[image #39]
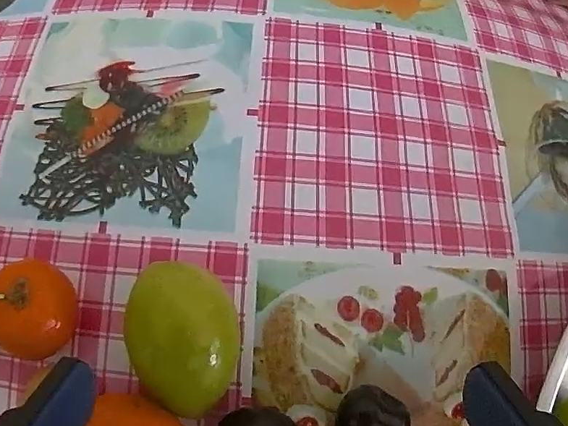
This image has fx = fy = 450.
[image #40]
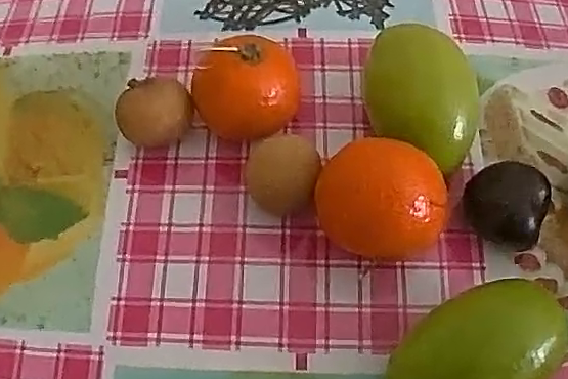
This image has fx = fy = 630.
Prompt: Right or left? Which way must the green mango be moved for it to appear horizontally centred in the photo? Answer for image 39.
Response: right

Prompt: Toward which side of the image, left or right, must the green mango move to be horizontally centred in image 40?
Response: left

